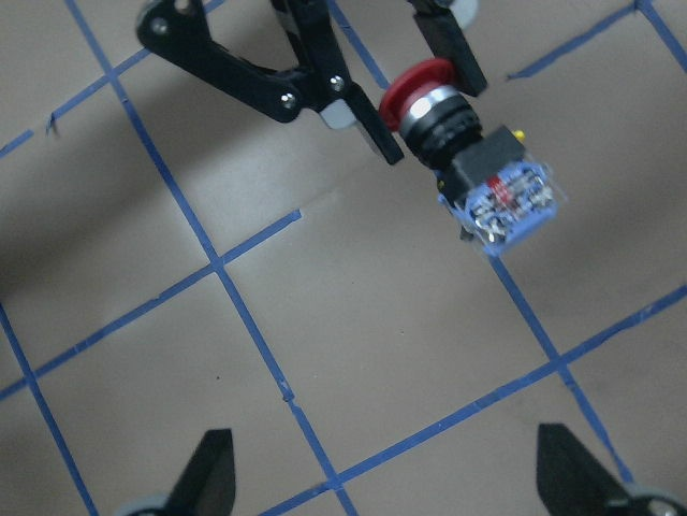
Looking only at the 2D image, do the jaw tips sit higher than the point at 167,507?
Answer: Yes.
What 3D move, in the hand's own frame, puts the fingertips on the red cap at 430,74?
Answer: The fingertips will meet the red cap at 430,74 after a gripper-frame move of 0.036 meters to the right, 0.150 meters up and 0.134 meters forward.
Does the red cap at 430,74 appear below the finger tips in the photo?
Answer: No.
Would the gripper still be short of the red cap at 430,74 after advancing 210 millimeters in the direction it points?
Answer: no
